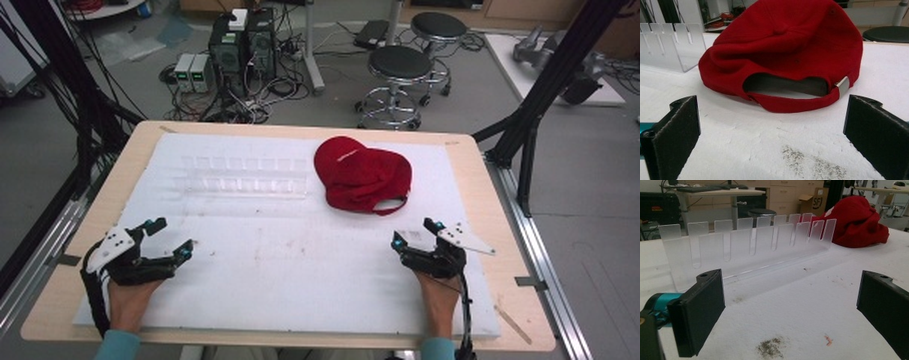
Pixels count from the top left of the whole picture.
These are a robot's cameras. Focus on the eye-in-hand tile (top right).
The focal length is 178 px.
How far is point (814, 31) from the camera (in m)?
0.202
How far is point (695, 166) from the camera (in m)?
0.150
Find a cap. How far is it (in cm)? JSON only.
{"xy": [791, 45], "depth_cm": 19.6}
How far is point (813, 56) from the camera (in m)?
0.214
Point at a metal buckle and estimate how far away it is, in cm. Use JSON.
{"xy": [842, 86], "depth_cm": 19.4}
